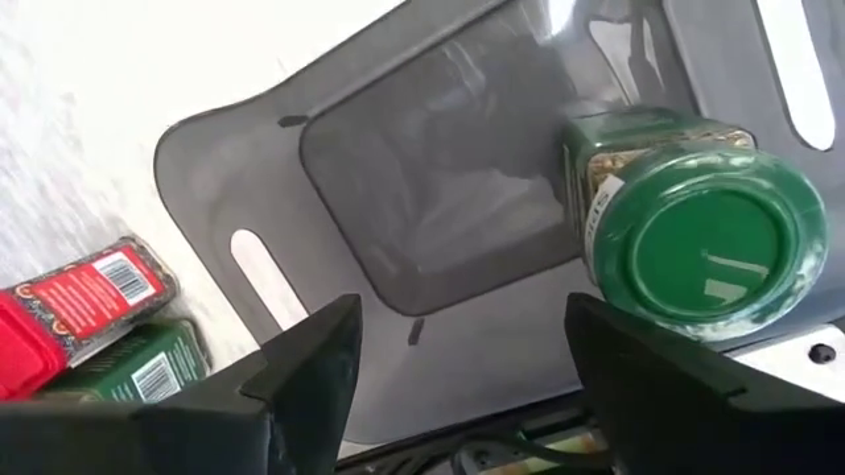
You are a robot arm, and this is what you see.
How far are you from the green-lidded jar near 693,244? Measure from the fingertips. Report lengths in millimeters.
52 millimetres
